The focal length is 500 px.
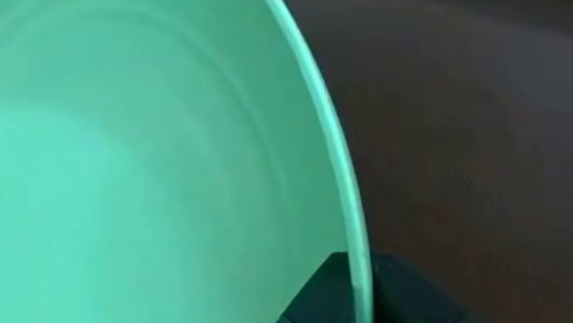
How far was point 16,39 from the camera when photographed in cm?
18.4

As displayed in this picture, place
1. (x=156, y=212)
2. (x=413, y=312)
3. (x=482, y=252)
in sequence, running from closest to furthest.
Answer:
(x=413, y=312) → (x=156, y=212) → (x=482, y=252)

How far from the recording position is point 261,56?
123 millimetres

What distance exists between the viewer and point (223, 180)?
0.475 ft

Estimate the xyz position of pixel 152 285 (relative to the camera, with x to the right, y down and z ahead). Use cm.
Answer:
(-4.3, 4.0, 16.2)

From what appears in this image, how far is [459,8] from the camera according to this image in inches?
8.15

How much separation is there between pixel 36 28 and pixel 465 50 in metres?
0.161

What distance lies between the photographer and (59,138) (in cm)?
18.8

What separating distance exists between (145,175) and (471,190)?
0.120 metres

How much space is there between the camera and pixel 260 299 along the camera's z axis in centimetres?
13.4

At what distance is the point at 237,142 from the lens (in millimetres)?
139

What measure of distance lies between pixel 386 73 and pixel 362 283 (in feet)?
0.469

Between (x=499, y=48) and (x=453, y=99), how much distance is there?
0.027 metres

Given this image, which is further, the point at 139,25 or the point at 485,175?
the point at 485,175

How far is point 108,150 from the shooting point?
175mm

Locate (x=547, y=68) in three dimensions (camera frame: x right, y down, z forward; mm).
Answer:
(100, -36, 189)

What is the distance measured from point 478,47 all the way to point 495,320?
10.7 cm

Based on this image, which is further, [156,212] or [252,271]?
[156,212]

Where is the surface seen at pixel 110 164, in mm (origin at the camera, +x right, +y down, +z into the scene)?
(-60, 1, 175)

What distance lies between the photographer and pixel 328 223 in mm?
112

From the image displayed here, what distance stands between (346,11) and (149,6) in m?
0.104

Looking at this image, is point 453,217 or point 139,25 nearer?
point 139,25

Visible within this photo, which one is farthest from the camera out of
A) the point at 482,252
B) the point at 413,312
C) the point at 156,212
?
the point at 482,252
